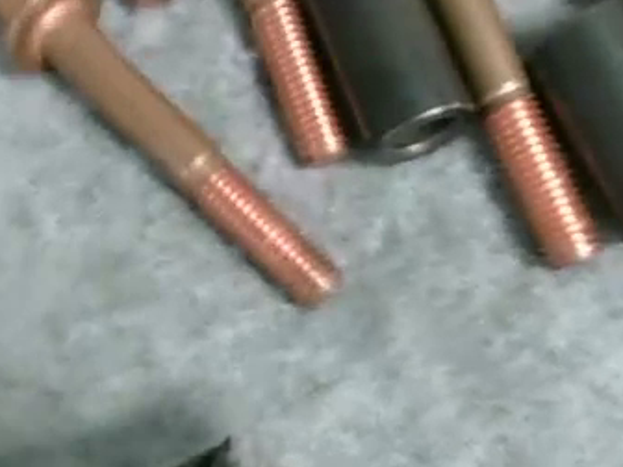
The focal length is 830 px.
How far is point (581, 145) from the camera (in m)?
0.13
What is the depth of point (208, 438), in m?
0.14
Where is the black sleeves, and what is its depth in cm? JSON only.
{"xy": [381, 41], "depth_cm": 12.7}
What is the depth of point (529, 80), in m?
0.13
